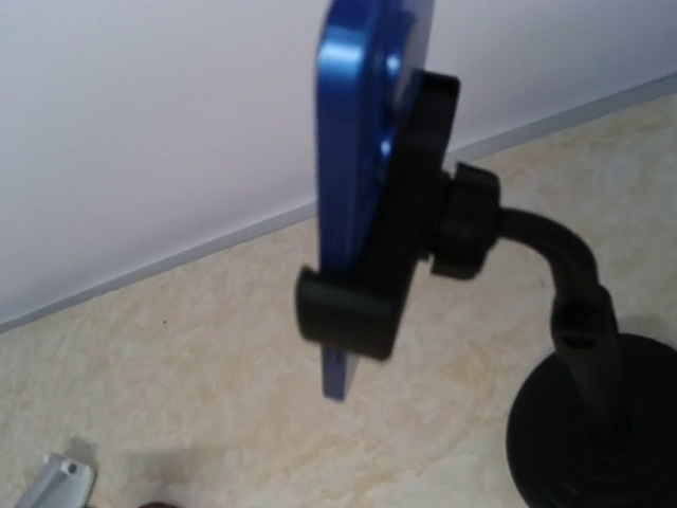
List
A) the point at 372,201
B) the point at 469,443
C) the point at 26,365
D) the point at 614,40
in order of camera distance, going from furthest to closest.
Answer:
the point at 26,365 > the point at 614,40 > the point at 469,443 > the point at 372,201

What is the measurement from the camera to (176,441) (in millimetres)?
404

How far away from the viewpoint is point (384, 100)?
0.275ft

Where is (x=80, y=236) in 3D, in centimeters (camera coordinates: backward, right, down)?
(-54.9, -27.2, -1.9)

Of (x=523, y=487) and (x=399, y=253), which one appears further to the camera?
(x=523, y=487)

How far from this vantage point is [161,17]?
352mm

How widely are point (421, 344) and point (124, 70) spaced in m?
0.30

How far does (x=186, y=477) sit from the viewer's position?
0.38m

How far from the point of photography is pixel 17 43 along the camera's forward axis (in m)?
0.36

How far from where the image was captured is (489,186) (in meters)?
0.12

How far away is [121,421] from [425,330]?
0.28 meters

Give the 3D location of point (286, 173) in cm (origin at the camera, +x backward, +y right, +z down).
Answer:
(-47.1, -4.1, -7.2)

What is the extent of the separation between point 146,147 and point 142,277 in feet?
0.58

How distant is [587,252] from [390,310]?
0.194 feet

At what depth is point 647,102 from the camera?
0.36 meters

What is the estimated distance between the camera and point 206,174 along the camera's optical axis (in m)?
0.47

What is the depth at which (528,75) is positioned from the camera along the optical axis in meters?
0.38

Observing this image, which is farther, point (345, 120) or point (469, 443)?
point (469, 443)

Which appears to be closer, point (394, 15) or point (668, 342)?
point (394, 15)

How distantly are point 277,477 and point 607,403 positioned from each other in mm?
226

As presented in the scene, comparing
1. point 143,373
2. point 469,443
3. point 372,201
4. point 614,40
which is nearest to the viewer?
point 372,201

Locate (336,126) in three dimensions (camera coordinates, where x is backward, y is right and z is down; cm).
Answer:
(-7.8, 0.1, -1.9)

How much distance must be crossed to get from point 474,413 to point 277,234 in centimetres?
24.4
